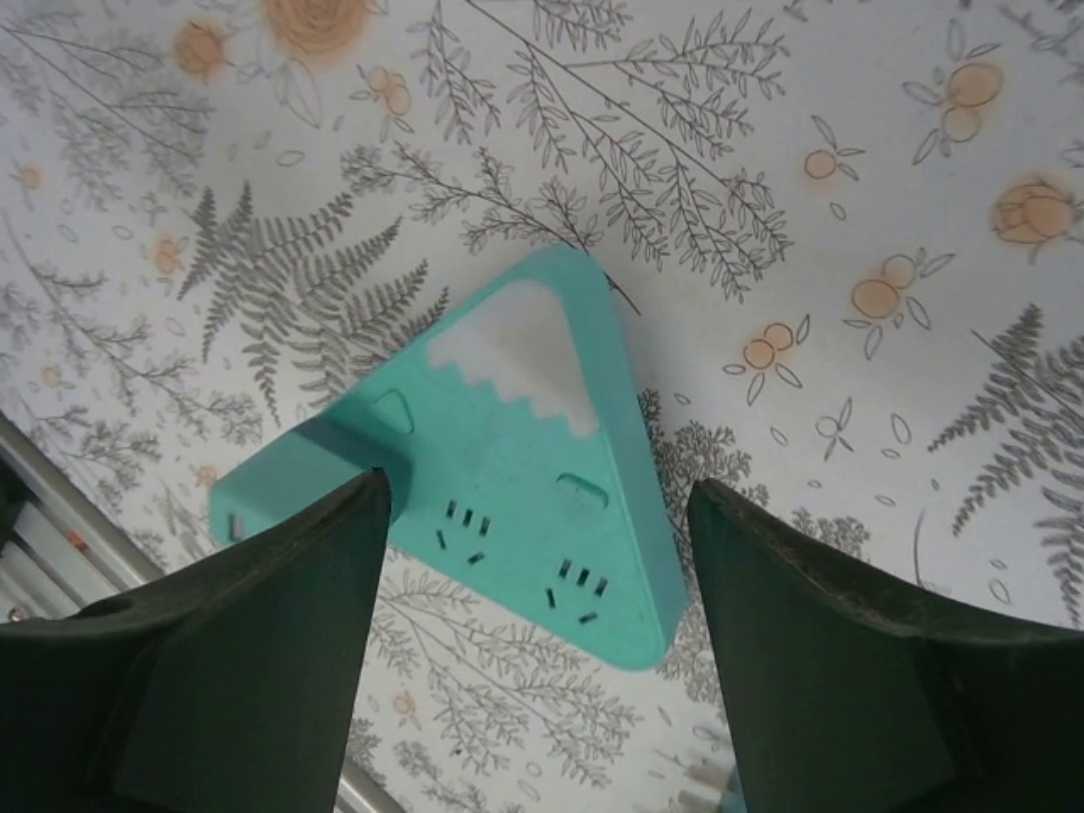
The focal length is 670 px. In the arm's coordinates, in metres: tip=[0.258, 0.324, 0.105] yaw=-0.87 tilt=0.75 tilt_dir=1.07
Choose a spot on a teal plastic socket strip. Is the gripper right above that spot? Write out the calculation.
Teal plastic socket strip: pixel (502, 424)
Where the gripper would land: (589, 444)
Offset right in the image ≈ -0.028 m
Offset up in the image ≈ 0.004 m
Image right, in the arm's axes = (cos(yaw), sin(yaw)) = (cos(-0.87), sin(-0.87)) = (0.645, -0.764)
Image up, in the arm's axes = (-sin(yaw), cos(yaw)) = (0.764, 0.645)
Move = offset right · image right + offset up · image up = -0.028 · (0.645, -0.764) + 0.004 · (0.764, 0.645) = (-0.015, 0.024) m
New position = tip + move = (0.258, 0.324) + (-0.015, 0.024) = (0.243, 0.348) m
Distance to move = √((-0.015)² + 0.024²) = 0.028 m
Lined up (within 0.02 m)? 0.028 ≥ 0.02, so no
